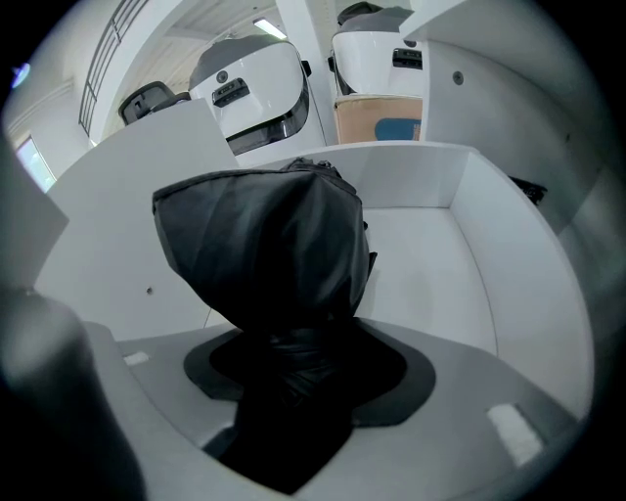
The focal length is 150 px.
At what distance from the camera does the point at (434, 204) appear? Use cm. 14.4 cm.
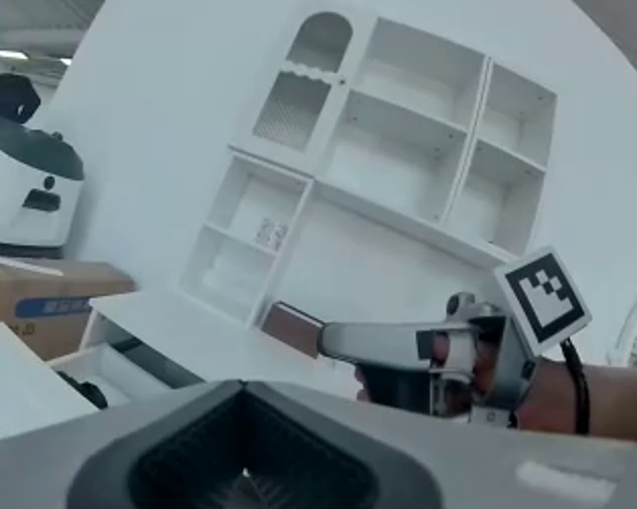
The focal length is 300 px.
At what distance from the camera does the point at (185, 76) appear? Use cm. 113.6 cm.
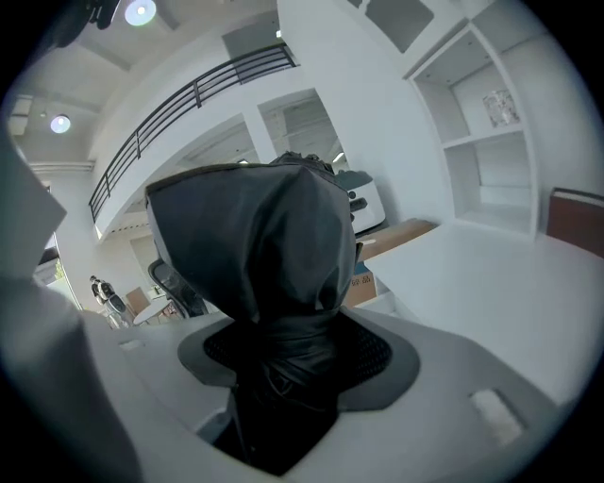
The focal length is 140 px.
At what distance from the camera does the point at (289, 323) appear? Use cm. 8.0 cm.
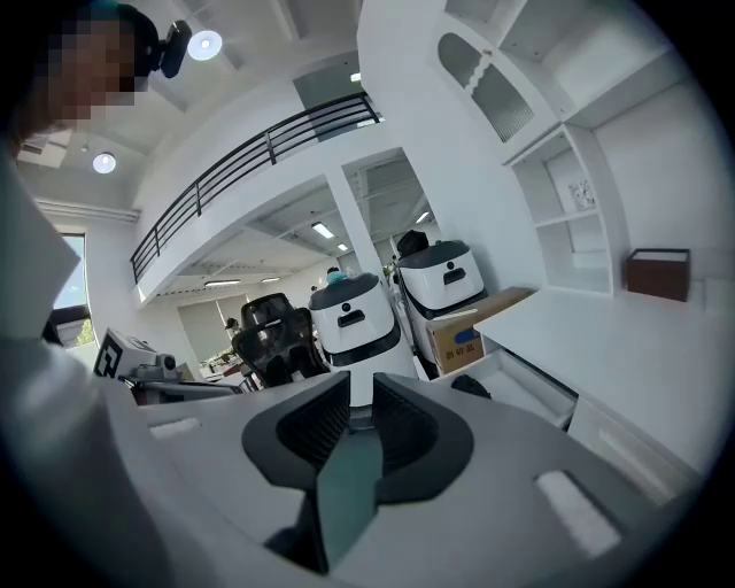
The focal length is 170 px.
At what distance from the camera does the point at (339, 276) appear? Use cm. 109.3 cm.
